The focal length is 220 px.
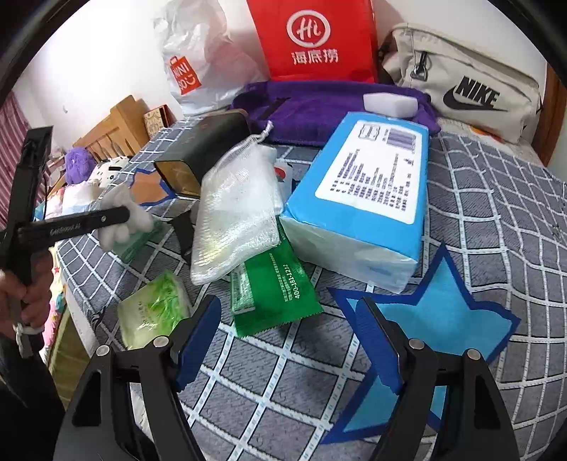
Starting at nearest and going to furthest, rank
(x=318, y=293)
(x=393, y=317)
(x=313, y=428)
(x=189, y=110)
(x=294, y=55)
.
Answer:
(x=313, y=428) → (x=393, y=317) → (x=318, y=293) → (x=294, y=55) → (x=189, y=110)

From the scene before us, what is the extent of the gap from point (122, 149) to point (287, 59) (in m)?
1.128

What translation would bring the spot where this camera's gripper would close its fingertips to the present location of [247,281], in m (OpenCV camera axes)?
(-0.027, -0.011, 0.009)

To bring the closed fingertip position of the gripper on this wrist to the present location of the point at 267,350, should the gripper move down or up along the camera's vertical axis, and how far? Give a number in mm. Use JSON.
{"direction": "down", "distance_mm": 40}

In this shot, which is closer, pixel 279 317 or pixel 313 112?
pixel 279 317

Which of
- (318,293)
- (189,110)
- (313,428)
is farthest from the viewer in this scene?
(189,110)

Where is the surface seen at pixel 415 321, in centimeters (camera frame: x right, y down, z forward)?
(9.0, 5.6, 12.7)

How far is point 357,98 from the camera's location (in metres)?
0.328

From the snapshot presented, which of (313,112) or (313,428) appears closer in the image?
(313,428)

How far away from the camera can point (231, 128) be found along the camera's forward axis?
239 millimetres

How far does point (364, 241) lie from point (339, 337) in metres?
0.068

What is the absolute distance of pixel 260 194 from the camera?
0.477 ft

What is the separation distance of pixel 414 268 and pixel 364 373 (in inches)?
2.91

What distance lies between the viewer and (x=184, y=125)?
0.432 meters

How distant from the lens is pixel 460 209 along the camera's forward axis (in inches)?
6.60

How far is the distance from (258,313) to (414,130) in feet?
0.661

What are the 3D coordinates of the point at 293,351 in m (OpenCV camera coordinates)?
(0.003, 0.075, 0.136)

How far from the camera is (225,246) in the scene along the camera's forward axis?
5.56 inches

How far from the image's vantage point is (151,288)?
161 mm

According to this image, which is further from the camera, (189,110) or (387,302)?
(189,110)

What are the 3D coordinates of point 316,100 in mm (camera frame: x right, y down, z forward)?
(55, -269, 352)

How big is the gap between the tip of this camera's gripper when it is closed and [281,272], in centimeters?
2.1

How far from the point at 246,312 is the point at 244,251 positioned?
38 mm

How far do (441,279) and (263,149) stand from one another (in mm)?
174

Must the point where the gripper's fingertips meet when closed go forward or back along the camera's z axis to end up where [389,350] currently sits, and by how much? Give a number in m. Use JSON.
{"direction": "back", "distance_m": 0.060}

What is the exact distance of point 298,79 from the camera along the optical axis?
0.368 m

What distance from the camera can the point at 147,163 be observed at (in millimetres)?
361
